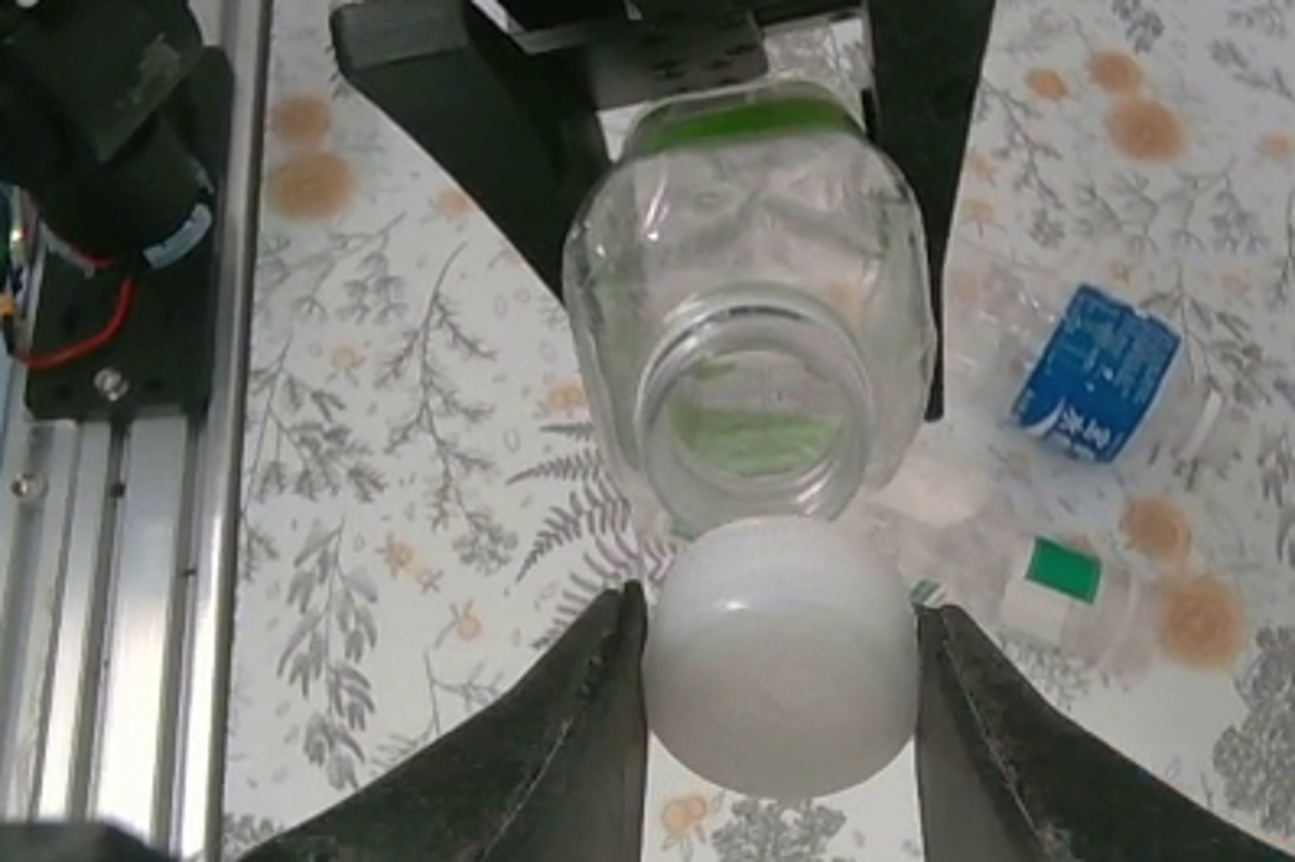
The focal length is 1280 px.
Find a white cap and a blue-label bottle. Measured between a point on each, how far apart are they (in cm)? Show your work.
White cap: at (782, 648), depth ~ 13.6 cm
Blue-label bottle: at (1107, 375), depth ~ 50.4 cm
Gap in the image plane ~ 13.4 cm
Depth gap = 50.4 - 13.6 = 36.8 cm
Total distance = sqrt(gap in the image plane**2 + depth gap**2) = sqrt(13.4**2 + 36.8**2) = 39.2 cm
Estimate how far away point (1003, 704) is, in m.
0.109
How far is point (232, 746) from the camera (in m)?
0.469
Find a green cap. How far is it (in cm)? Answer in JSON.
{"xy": [1062, 567], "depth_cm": 48.2}
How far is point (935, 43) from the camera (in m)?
0.206
